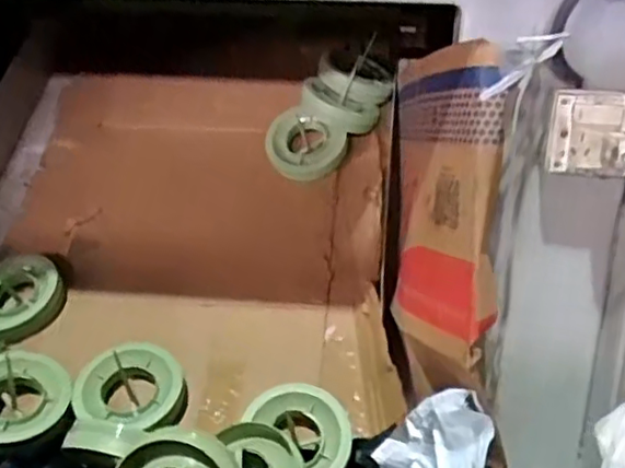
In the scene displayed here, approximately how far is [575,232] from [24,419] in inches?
26.81

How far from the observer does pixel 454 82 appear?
2.333 feet

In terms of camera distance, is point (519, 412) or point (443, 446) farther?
point (519, 412)

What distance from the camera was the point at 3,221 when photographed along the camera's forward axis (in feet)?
3.682

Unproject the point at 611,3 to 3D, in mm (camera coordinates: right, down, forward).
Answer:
(320, -247, 731)

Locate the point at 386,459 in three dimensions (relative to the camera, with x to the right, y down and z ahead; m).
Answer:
(0.093, 0.281, 0.852)

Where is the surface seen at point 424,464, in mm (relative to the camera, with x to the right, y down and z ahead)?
(136, 280, 831)

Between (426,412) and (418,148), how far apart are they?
31.5cm

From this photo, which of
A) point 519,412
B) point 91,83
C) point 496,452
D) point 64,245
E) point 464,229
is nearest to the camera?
point 464,229

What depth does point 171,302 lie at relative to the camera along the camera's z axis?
0.949 metres

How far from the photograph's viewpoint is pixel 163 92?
1.168m

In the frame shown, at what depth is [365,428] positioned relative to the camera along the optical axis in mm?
852

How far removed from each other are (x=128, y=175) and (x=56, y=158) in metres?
0.146

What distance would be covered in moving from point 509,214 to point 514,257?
2.18 inches

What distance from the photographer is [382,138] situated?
44.21 inches

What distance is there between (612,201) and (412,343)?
28.1 cm

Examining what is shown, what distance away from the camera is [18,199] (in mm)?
1129

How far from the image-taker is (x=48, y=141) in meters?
1.155

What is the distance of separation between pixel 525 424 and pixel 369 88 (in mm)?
571

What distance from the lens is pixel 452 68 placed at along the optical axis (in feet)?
2.359

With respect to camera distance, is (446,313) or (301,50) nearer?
(446,313)

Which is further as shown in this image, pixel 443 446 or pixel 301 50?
pixel 301 50

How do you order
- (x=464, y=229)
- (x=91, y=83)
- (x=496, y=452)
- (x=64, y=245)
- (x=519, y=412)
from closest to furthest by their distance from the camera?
(x=464, y=229) < (x=496, y=452) < (x=519, y=412) < (x=64, y=245) < (x=91, y=83)
